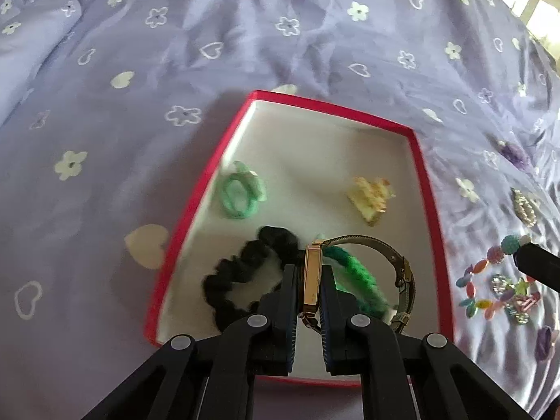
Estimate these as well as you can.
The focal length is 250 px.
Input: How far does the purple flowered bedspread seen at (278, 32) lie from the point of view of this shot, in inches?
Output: About 13.5 inches.
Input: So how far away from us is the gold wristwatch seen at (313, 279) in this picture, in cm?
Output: Close to 11.0 centimeters.
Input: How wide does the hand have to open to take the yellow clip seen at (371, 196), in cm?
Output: About 4.0 centimeters across.
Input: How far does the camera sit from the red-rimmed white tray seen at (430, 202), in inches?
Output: The red-rimmed white tray seen at (430, 202) sits about 9.1 inches away.
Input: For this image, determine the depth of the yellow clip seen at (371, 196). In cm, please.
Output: Roughly 21.8 centimeters from the viewpoint.
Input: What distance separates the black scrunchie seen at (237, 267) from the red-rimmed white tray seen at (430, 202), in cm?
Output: Just about 18.9 centimeters.
